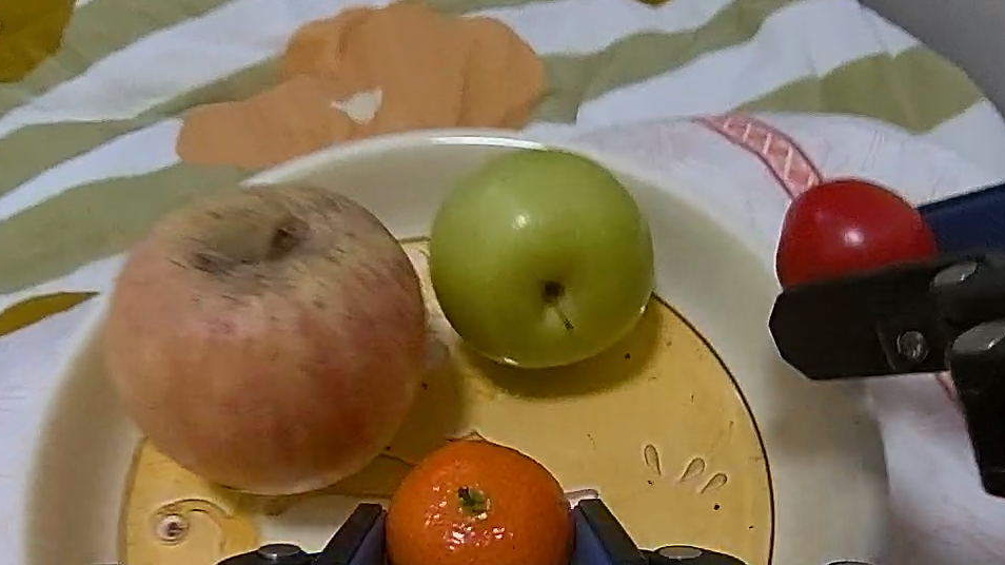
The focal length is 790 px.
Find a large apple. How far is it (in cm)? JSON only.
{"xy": [268, 341], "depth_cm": 14.2}
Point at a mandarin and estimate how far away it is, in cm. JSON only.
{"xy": [478, 530], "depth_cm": 13.3}
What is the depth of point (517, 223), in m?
0.174
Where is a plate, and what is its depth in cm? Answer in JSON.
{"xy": [816, 465], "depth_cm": 16.7}
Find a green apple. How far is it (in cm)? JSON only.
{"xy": [542, 256], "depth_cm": 17.4}
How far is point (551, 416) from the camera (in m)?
0.198
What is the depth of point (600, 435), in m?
0.193
